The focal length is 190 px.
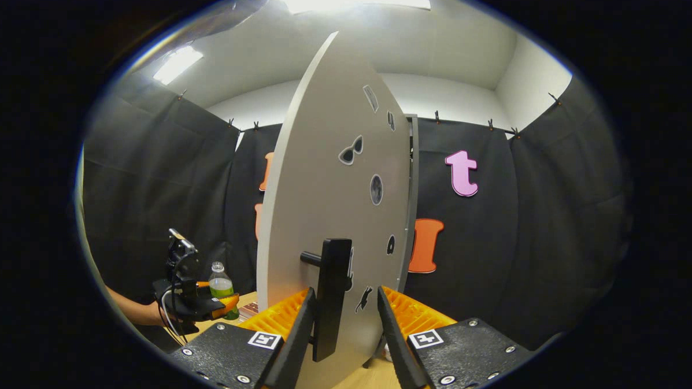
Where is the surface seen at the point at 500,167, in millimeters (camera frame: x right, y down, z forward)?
(784, -172, 688)

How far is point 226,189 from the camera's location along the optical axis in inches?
33.16

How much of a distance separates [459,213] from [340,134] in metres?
0.733

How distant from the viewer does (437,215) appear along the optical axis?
0.711 meters

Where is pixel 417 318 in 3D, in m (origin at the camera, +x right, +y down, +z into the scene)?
(0.039, 0.076, 0.073)

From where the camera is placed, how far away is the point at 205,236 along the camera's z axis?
783mm

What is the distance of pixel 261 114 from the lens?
149.7 centimetres

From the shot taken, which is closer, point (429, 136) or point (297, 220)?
point (297, 220)

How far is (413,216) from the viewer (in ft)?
1.322

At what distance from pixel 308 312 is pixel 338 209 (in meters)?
0.107

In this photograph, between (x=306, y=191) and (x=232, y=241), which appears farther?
(x=232, y=241)

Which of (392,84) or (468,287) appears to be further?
(392,84)

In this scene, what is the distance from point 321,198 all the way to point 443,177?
753 mm

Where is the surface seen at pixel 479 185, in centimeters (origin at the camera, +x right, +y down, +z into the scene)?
(61.8, -5.9, 69.7)

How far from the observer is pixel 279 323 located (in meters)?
0.074

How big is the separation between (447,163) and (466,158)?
4.44 inches

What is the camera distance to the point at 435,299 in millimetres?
619

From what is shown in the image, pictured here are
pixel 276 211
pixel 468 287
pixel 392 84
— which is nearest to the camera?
pixel 276 211

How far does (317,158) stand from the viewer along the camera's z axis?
148mm

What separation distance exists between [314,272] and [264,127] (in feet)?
3.442

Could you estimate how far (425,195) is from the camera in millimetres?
743

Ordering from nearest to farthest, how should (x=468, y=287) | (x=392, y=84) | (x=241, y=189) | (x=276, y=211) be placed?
(x=276, y=211) < (x=468, y=287) < (x=241, y=189) < (x=392, y=84)

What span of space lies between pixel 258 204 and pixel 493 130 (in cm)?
134.7
